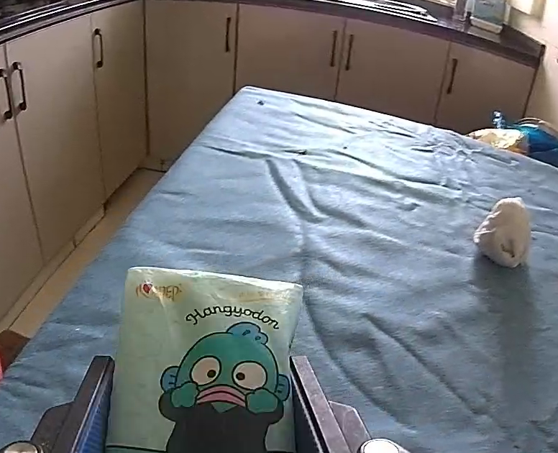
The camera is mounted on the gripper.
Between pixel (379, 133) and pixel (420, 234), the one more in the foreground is pixel (420, 234).
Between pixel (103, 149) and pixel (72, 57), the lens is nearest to pixel (72, 57).
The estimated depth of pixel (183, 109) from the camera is 1.663 m.
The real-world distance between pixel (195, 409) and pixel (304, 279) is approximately 0.222 m.
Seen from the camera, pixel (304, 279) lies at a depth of 0.318 m.
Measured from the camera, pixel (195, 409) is 0.099 m away.
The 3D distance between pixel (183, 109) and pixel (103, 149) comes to 0.386 m.
